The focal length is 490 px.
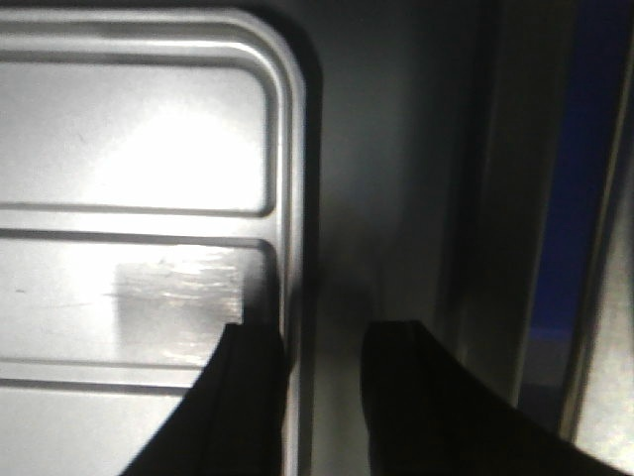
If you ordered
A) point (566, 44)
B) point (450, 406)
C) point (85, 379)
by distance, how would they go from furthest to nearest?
point (85, 379)
point (566, 44)
point (450, 406)

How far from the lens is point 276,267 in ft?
0.397

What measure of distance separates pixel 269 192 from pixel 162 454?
64 mm

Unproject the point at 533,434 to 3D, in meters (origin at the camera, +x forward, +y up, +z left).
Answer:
(0.070, -0.030, -0.031)

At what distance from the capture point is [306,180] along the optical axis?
0.380 ft

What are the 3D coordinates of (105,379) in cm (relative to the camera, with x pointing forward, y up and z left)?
(13.3, -4.2, 5.7)

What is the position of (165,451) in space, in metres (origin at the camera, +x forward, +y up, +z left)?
(0.071, -0.033, 0.022)

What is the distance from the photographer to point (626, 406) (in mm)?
122

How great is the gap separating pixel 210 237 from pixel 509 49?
0.266 feet

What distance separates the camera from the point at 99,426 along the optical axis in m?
0.136

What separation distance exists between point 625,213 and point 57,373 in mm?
147

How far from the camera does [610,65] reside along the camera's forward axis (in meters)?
0.104

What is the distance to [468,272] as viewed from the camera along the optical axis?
0.123 metres

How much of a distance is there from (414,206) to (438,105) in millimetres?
24

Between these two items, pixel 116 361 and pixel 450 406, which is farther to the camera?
pixel 116 361

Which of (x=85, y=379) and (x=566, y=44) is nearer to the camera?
(x=566, y=44)

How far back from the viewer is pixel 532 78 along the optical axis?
0.108 m

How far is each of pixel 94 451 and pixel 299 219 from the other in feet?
0.299

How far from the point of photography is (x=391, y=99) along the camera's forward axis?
0.370ft

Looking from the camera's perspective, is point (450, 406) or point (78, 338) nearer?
point (450, 406)

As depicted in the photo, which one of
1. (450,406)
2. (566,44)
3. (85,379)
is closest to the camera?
(450,406)

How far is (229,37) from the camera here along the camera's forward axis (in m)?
0.106

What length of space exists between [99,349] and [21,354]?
0.90 inches
